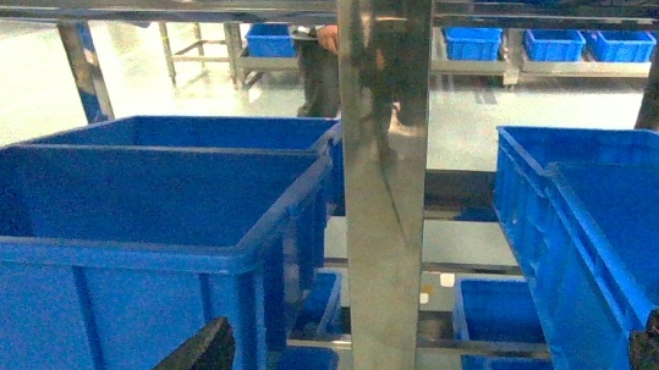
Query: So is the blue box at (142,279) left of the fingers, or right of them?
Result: Left
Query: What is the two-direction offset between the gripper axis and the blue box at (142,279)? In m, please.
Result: 0.198m left and 0.163m down
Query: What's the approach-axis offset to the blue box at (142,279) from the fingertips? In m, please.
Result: About 0.221m
